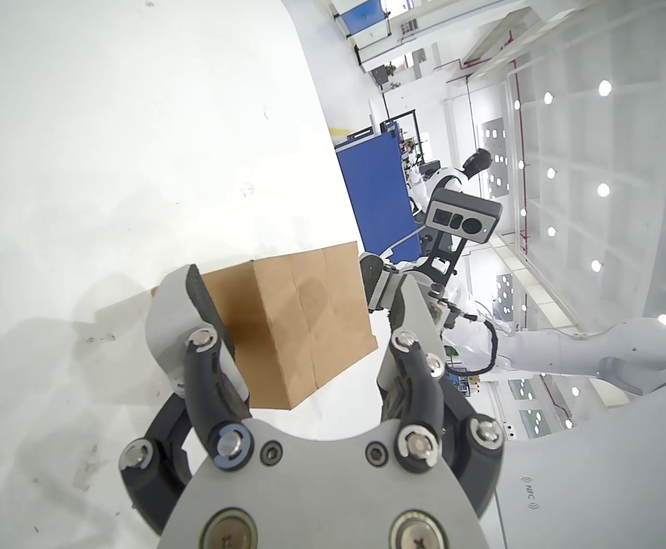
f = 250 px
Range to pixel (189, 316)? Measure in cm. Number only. 8
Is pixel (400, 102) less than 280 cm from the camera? No.
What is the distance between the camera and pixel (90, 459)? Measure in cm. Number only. 11
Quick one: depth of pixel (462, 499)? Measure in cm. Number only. 5
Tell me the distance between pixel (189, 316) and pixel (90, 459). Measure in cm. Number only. 10
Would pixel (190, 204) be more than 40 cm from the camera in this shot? No.
